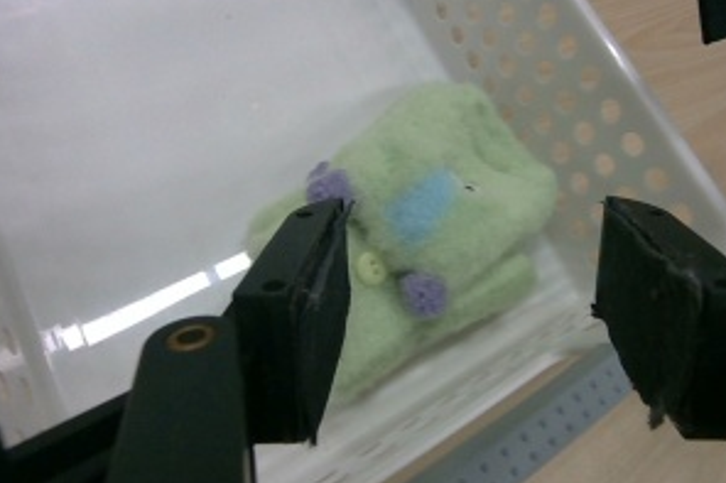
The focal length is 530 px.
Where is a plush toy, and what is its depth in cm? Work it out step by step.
Pixel: (442, 180)
Opposite edges: (356, 137), (470, 323)
Size in pixels = √((470 - 356)² + (323 - 137)²) = 218 px
Physical size ≈ 7.8 cm
Depth = focal length × physical size / size in pixels = 530 × 7.8 / 218 = 19.0 cm
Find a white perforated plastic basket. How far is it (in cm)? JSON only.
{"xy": [165, 45], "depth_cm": 22.0}
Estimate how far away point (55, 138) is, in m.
0.190
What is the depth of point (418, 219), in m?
0.172
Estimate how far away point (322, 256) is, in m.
0.087
